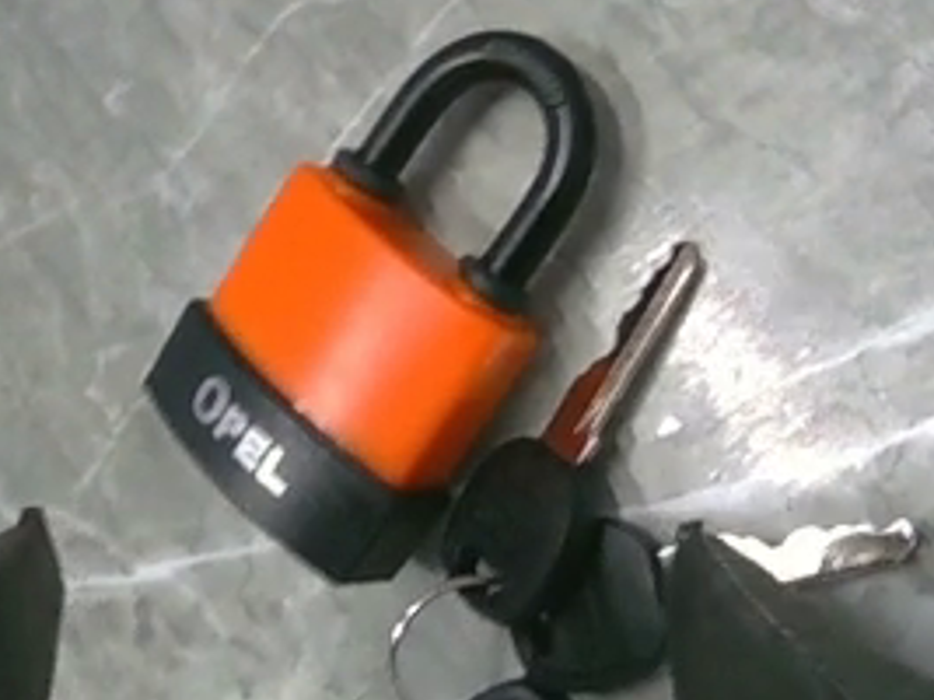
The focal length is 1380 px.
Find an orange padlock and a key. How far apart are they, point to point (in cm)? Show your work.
Orange padlock: at (355, 355), depth ≈ 17.8 cm
Key: at (526, 512), depth ≈ 17.9 cm
Gap in the image plane ≈ 3.0 cm
Depth gap = 17.9 − 17.8 = 0.1 cm
Straight-line distance = √(gap in the image plane² + depth gap²) = √(3.0² + 0.1²) = 3.0 cm
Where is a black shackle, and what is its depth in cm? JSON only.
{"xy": [526, 64], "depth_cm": 17.8}
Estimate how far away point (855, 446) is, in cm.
16.2
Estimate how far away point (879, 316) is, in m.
0.161
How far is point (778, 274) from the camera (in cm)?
16.8
